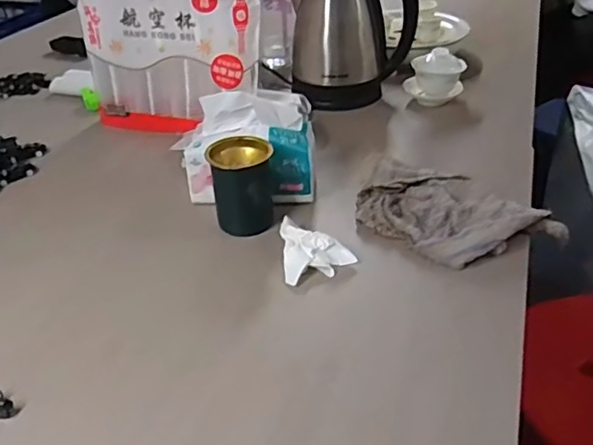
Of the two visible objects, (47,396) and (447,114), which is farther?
(447,114)

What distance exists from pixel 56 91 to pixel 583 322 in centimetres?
99.3

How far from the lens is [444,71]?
0.955m

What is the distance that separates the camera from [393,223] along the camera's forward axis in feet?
2.223

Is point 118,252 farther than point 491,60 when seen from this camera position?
No

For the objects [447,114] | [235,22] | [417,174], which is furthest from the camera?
[447,114]

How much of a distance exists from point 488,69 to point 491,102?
181mm

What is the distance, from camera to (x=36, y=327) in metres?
0.593

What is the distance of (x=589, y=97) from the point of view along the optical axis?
1.169 m

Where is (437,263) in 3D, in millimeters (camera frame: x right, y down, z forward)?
(157, 46, 639)

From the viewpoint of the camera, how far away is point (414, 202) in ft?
2.242

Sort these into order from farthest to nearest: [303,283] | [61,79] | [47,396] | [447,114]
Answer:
[61,79]
[447,114]
[303,283]
[47,396]

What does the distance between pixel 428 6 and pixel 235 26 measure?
0.535 m

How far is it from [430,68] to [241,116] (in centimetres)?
40.0

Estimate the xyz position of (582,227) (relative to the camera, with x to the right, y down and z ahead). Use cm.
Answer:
(54.9, 1.0, 110.0)

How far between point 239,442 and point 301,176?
35.1 cm

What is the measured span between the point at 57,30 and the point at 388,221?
1016 mm

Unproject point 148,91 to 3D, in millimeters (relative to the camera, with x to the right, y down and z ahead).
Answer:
(-240, -212, 931)

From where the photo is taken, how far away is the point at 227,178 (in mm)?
667

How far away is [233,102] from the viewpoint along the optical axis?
27.48 inches

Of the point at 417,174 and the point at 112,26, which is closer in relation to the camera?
the point at 417,174

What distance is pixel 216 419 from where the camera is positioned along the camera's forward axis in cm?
48.2

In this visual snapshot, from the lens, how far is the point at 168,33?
843 millimetres
